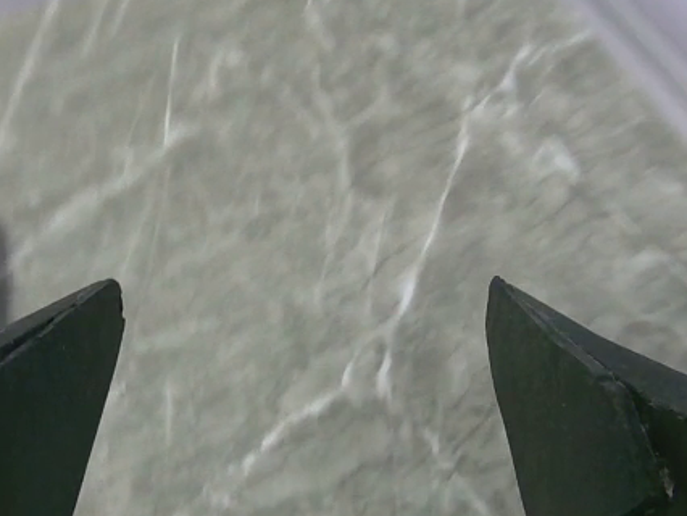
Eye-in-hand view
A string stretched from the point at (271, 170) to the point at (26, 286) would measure 14.3 cm.
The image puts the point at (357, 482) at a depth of 25.2 cm.
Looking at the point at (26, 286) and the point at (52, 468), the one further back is the point at (26, 286).
